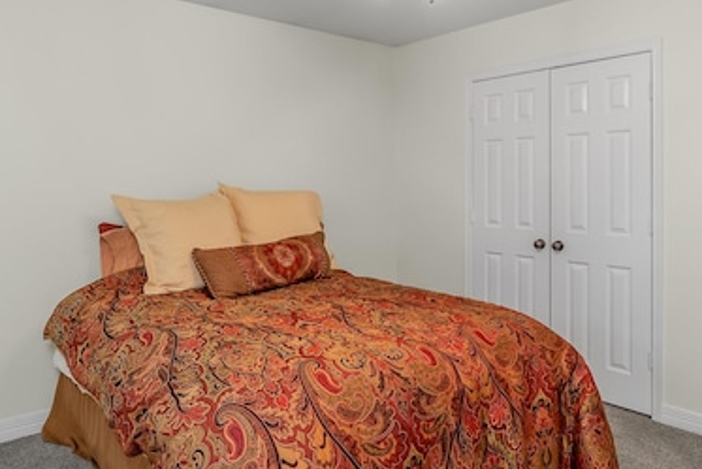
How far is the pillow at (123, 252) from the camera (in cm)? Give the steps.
Edge pixels: (107, 222), (107, 276)
Physical size ≈ 28.0 cm
Size in pixels = 276 - 222 = 54 px
Focal length ≈ 570 px
Depth = focal length * physical size / size in pixels = 570 * 28.0 / 54 = 295.6 cm
